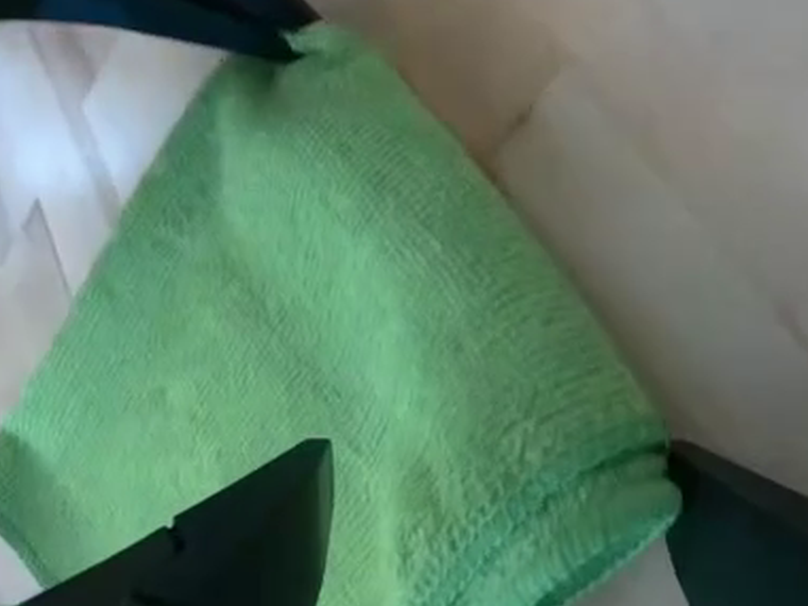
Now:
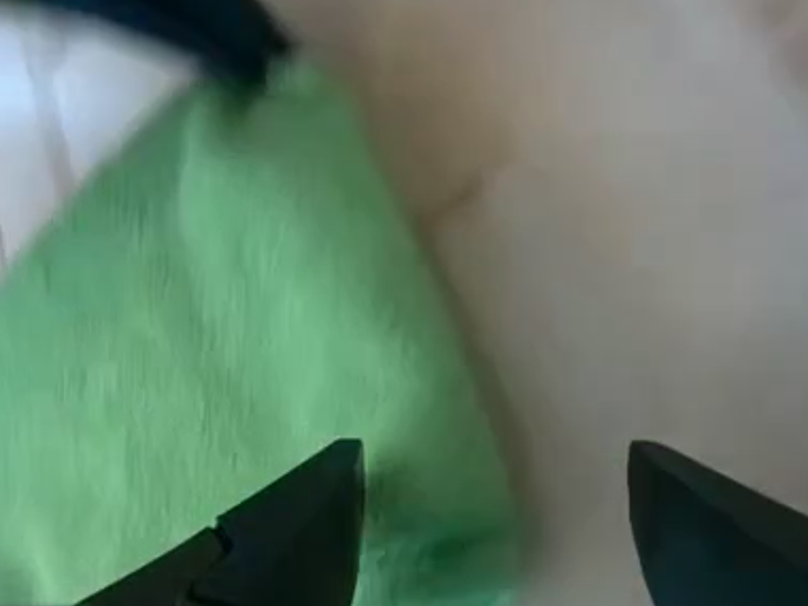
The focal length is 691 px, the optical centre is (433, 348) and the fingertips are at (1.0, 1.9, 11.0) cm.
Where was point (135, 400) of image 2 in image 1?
[216, 404]
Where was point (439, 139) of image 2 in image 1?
[481, 66]
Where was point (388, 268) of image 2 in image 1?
[453, 206]
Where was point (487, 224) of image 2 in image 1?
[549, 140]
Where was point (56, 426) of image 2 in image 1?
[144, 444]
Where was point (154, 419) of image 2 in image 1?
[238, 418]
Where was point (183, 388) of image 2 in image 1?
[262, 381]
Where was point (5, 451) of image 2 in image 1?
[100, 483]
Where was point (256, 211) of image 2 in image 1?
[303, 181]
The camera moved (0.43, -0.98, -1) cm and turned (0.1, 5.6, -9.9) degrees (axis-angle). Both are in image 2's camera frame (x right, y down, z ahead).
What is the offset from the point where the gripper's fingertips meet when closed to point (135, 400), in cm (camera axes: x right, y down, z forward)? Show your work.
In image 1: (216, 404)
Lens distortion: small
Without the rotation = (216, 404) rotated by (-0.1, -5.6, 9.9) degrees = (133, 362)
Disparity in y = 362 - 400 = -38 px
Pixels from centre = 362 - 348 = 14 px
Depth = (focal length * move down - pixels from centre * move ahead) / disparity = (691 * (-0.98) - 14 * (-1)) / (-38) = (-677.18 - (-14)) / (-38) = -663.18 / (-38) = 17.5 cm
Right of the camera = (x - centre x) * depth / focal length = (135 - 433) * 17.5 / 691 = -7.5 cm
Down from the camera = (y - centre y) * depth / focal length = (400 - 348) * 17.5 / 691 = 1.3 cm
From the fingertips = (right, down, depth) - fingertips = (-7.5, 1.3, 17.5) - (1.0, 1.9, 11.0) = (-8.5, -0.6, 6.5) cm
Would the fingertips close on that exact spot? no
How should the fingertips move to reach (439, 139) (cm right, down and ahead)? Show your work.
In image 1: (481, 66)
Lens distortion: small
Without the rotation = (481, 66) rotated by (-0.1, -5.6, 9.9) degrees = (461, 75)
Disparity in y = 75 - 139 = -64 px
Pixels from centre = 75 - 348 = -273 px
Depth = (focal length * move down - pixels from centre * move ahead) / disparity = (691 * (-0.98) - (-273) * (-1)) / (-64) = (-677.18 - 273) / (-64) = -950.18 / (-64) = 14.8 cm
Right of the camera = (x - centre x) * depth / focal length = (439 - 433) * 14.8 / 691 = 0.1 cm
Down from the camera = (y - centre y) * depth / focal length = (139 - 348) * 14.8 / 691 = -4.5 cm
From the fingertips = (right, down, depth) - fingertips = (0.1, -4.5, 14.8) - (1.0, 1.9, 11.0) = (-0.9, -6.4, 3.8) cm
Would the fingertips close on that exact spot? no
